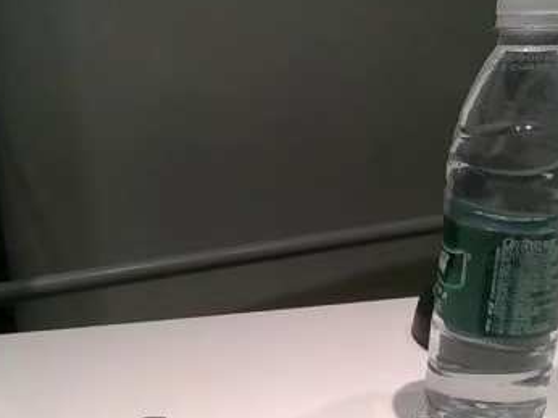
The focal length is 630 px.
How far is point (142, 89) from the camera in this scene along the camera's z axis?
81.3 centimetres

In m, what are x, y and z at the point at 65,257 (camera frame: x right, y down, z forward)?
(-0.288, 0.065, 0.840)

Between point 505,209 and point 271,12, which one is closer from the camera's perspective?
point 505,209

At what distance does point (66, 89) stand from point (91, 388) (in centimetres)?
50.4

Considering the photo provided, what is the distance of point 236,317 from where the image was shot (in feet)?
1.535

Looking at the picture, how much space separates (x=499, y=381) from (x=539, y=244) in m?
0.070

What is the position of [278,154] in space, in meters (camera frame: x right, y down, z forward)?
(-0.002, -0.075, 0.899)

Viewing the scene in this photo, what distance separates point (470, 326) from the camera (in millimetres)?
297

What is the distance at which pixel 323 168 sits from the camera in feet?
3.051

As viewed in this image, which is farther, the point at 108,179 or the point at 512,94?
the point at 108,179

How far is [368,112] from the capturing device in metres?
0.930

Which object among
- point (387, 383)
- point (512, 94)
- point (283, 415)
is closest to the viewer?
point (512, 94)

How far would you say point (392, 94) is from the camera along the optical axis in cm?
93.6

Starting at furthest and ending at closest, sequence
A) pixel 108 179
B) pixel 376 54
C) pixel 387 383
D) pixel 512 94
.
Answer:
pixel 376 54 → pixel 108 179 → pixel 387 383 → pixel 512 94

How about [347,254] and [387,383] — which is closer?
[387,383]

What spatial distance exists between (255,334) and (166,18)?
1.635 ft

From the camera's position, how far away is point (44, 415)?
34.6 cm

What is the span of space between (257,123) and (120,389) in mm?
556

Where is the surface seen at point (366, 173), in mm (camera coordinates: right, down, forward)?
(131, -51, 959)

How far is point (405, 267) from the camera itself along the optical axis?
102.1cm

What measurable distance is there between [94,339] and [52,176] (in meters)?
0.425

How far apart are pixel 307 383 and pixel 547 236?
16.9 cm

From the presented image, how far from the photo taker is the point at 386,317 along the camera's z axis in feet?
1.529
